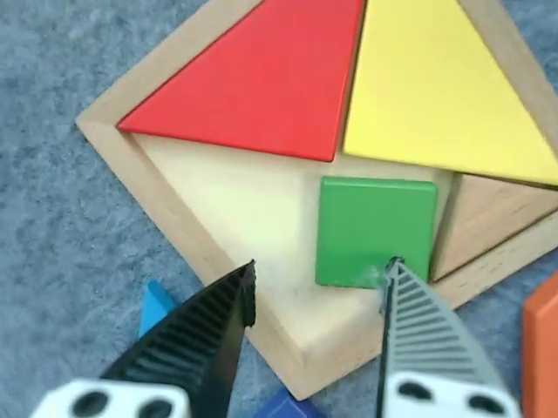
Compared to the yellow triangle near (436, 87), is the wood-coloured triangle near (488, 219) down or up on screen?
A. down
B. up
A

Which side of the image would the red triangle near (262, 78) move toward on its way to the green square, the left or the right?
A. right
B. left
A

With the wood-coloured triangle near (488, 219) as the goal, is the required motion of the green square to the left or to the right in the image?
A. left
B. right
B

To be centred horizontally in the shot, must the yellow triangle near (436, 87) move to the right or to the left?
A. left
B. right
A

Ignoring horizontal offset, is the yellow triangle near (436, 87) down or up from the green square in the frame?
A. down
B. up
B

Is the green square too wide for the fingers, given they open to 2 cm?
A. No
B. Yes
B

To get to the green square, what vertical direction in the photo does the red triangle near (262, 78) need to move in?
A. up
B. down
B

